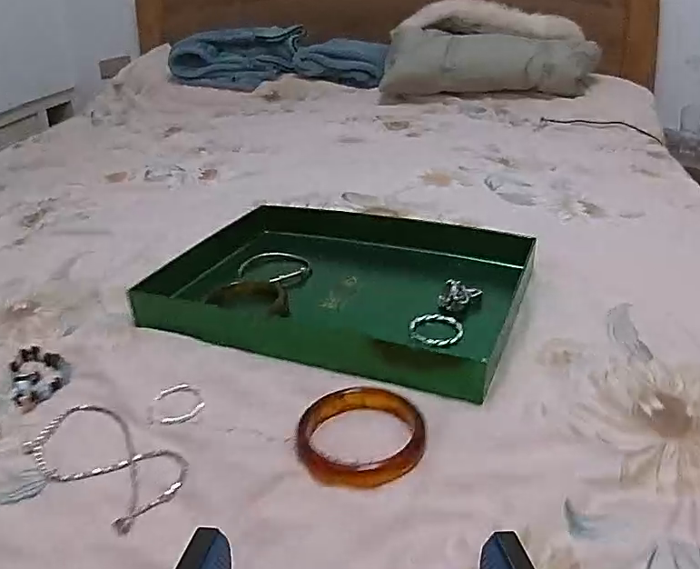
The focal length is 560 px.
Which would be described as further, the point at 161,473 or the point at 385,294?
the point at 385,294

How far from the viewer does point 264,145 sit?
103.4 cm

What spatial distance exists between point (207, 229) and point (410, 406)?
39.0 centimetres

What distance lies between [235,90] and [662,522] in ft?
5.236

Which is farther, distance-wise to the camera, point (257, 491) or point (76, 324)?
point (76, 324)

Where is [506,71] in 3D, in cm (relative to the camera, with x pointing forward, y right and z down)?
(127.6, 37.4, -53.7)

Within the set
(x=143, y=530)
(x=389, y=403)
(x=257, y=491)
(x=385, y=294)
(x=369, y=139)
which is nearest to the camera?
(x=143, y=530)

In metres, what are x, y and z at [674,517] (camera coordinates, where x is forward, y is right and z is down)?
(0.242, 0.174, 0.115)

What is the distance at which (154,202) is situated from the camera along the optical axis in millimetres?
756

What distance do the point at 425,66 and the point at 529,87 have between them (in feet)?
0.854

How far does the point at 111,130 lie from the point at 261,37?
1.693ft

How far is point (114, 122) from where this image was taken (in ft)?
5.083

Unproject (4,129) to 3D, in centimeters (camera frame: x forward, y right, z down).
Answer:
(190.7, -137.8, -69.5)

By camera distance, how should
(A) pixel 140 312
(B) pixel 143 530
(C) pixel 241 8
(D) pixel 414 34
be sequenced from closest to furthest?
(B) pixel 143 530 < (A) pixel 140 312 < (D) pixel 414 34 < (C) pixel 241 8

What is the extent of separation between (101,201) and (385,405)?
65.7cm

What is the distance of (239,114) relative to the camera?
141.8 cm

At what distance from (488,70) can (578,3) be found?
0.600m

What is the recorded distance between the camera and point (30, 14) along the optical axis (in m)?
1.906

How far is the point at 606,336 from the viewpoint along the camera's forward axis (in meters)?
0.400

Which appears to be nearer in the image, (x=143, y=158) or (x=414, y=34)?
(x=143, y=158)

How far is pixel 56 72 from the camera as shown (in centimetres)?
212.6

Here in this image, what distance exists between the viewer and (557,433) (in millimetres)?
310

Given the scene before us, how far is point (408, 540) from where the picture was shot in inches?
9.91
